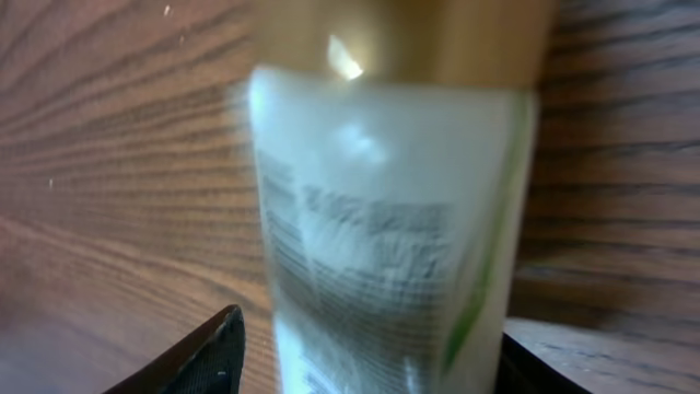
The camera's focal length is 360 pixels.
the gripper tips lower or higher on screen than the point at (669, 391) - higher
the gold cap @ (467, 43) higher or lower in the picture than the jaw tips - higher
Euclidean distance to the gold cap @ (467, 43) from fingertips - 7.4 centimeters
